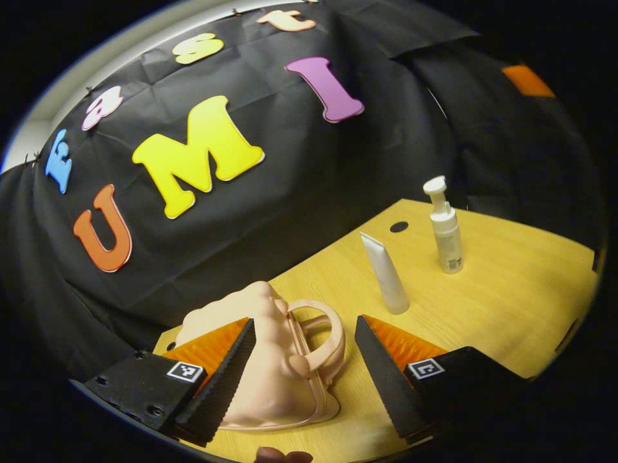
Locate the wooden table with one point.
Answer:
(508,289)

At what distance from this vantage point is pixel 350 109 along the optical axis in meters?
0.509

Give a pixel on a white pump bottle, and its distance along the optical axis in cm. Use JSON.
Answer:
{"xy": [445, 228], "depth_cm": 24.9}

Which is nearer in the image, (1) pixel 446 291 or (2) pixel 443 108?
(1) pixel 446 291

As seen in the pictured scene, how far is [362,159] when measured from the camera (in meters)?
0.566

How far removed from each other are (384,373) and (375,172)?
2.001 feet

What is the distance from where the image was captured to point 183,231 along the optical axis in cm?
49.9

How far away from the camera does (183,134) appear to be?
0.441 m

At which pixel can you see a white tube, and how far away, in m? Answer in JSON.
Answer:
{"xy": [384, 273], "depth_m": 0.235}

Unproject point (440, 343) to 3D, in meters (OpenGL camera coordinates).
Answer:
(0.175, -0.166, -0.192)

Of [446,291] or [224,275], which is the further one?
[224,275]

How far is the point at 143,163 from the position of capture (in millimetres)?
428

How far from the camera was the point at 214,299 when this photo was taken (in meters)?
0.570

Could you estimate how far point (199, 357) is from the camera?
7.8cm

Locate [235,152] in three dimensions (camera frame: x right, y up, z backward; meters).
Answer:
(-0.194, 0.240, -0.484)

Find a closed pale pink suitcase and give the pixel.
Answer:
(277, 373)

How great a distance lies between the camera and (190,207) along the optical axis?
491 mm

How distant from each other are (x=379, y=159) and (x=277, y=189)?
1.086 ft

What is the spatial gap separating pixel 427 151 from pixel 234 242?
2.287 ft

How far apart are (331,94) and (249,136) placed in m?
0.286

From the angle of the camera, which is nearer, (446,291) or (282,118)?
(446,291)
